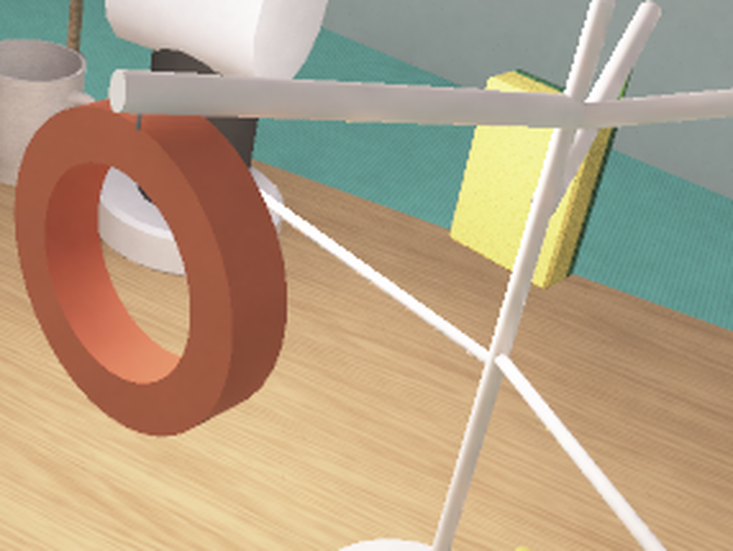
Measure the mug at x=19, y=101 to point x=83, y=206, straight line. Roughly is fine.
About 472 millimetres
Measure point x=165, y=477 to point x=552, y=170, straight line. Roughly is fine.
About 309 millimetres
Measure point x=124, y=367 to point x=488, y=360, straight line. Roughly is fine.
About 168 millimetres
Measure point x=11, y=70 to point x=124, y=549, straight line. Roughly is fine.
About 463 millimetres
